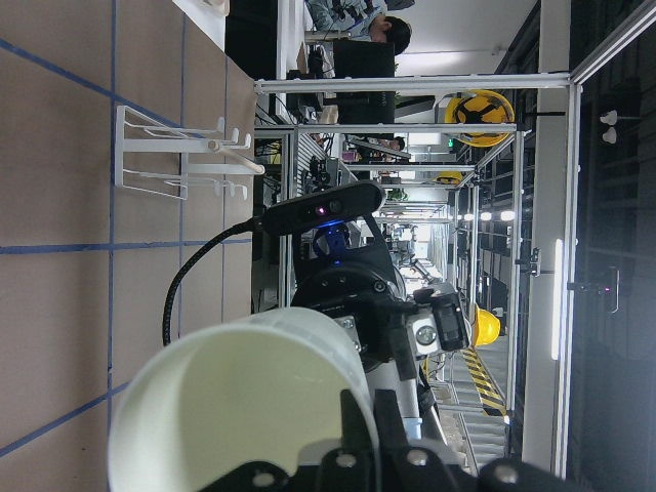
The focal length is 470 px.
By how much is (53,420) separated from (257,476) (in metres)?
0.678

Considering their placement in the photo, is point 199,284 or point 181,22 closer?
point 181,22

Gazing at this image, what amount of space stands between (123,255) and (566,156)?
1.179 metres

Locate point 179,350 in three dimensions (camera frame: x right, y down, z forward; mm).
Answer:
(-54, 37, 168)

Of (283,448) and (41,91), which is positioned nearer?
(283,448)

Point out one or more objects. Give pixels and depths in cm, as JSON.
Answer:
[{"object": "cup", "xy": [246, 390], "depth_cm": 20.2}]

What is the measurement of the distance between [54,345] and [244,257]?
2.520 ft

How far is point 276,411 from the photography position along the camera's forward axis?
0.202m

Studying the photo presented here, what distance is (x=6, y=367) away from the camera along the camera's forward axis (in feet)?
1.848

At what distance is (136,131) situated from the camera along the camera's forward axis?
0.817 m

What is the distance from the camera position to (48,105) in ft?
2.012

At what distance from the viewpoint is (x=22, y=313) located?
23.02 inches

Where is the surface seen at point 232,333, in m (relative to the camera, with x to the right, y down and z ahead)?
(-0.042, 0.037, 0.199)

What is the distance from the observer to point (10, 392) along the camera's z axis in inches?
22.50

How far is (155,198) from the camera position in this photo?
0.887 m

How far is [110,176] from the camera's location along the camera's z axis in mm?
750

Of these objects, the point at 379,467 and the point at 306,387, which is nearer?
the point at 379,467

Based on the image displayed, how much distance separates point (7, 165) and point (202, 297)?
601 mm
